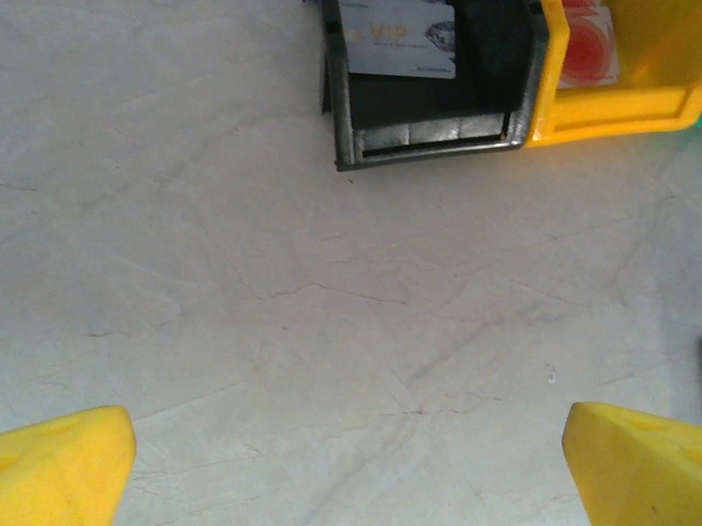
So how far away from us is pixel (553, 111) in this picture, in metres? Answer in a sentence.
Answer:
I'd say 0.261 metres.
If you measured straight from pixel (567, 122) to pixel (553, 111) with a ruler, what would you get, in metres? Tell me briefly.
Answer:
Estimated: 0.016 metres.
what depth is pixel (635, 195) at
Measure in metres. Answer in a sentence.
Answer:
It's about 0.303 metres away.
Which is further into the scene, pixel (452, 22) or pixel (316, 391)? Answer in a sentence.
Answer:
Pixel (452, 22) sits farther back.
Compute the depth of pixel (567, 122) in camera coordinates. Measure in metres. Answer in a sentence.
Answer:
It's 0.270 metres away.
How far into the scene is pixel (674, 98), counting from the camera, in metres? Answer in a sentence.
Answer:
Its depth is about 0.273 metres.
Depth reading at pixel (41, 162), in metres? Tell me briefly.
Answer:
Estimated at 0.274 metres.
